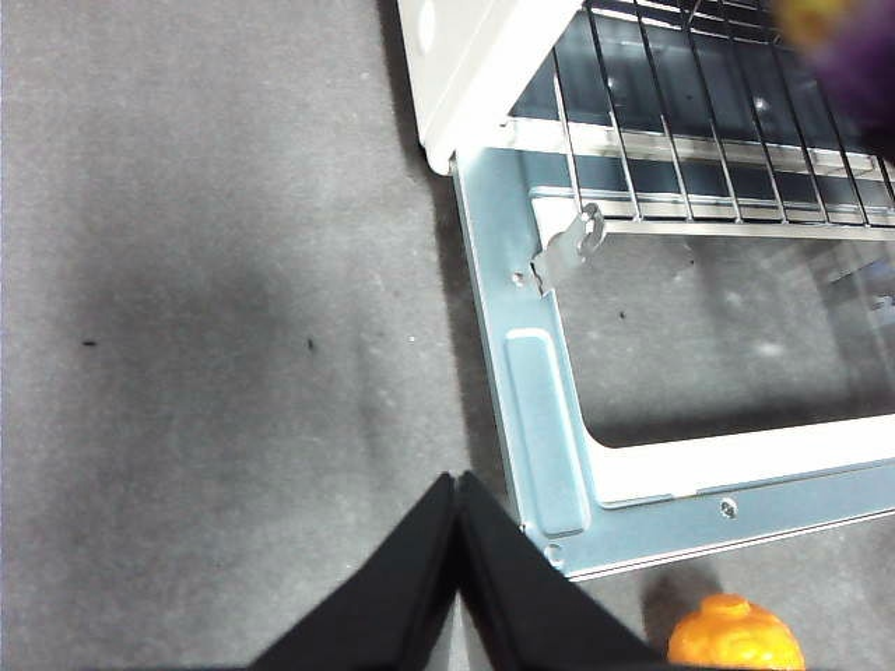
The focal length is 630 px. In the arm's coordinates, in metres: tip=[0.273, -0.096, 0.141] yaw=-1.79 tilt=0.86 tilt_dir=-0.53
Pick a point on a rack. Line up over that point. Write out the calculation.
Rack: at (712, 139)
Spot straight below the gripper: (350, 559)
Error right in the picture ≈ 0.156 m
Error up in the picture ≈ 0.196 m
Picture right, in the arm's axes = (cos(yaw), sin(yaw)) = (cos(-1.79), sin(-1.79)) = (-0.217, -0.976)
Picture up, in the arm's axes = (-sin(yaw), cos(yaw)) = (0.976, -0.217)
Move = error right × picture right + error up × picture up = 0.156 × (-0.217, -0.976) + 0.196 × (0.976, -0.217) = (0.157, -0.195) m
New position = tip + move = (0.273, -0.096) + (0.157, -0.195) = (0.430, -0.291) m
Length of the move = √(0.157² + (-0.195)²) = 0.250 m
Lined up already (within 0.02 m)? 0.250 ≥ 0.02, so no
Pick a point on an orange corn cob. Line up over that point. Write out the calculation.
Orange corn cob: at (734, 635)
Spot straight below the gripper: (350, 559)
Error right in the picture ≈ 0.131 m
Error up in the picture ≈ -0.024 m
Picture right, in the arm's axes = (cos(yaw), sin(yaw)) = (cos(-1.79), sin(-1.79)) = (-0.217, -0.976)
Picture up, in the arm's axes = (-sin(yaw), cos(yaw)) = (0.976, -0.217)
Move = error right × picture right + error up × picture up = 0.131 × (-0.217, -0.976) + (-0.024) × (0.976, -0.217) = (-0.052, -0.123) m
New position = tip + move = (0.273, -0.096) + (-0.052, -0.123) = (0.221, -0.219) m
Length of the move = √((-0.052)² + (-0.123)²) = 0.134 m
Lined up already (within 0.02 m)? 0.134 ≥ 0.02, so no
